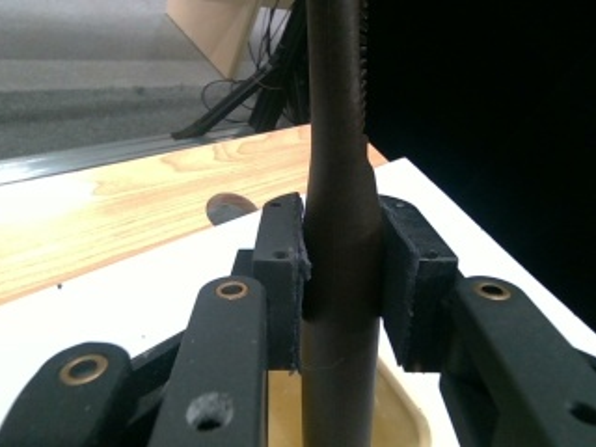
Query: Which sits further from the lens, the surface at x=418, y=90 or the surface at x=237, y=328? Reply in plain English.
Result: The surface at x=418, y=90 is further.
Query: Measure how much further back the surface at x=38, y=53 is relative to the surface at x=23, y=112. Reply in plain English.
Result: Roughly 0.20 metres.
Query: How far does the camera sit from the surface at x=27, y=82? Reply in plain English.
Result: Close to 1.30 metres.
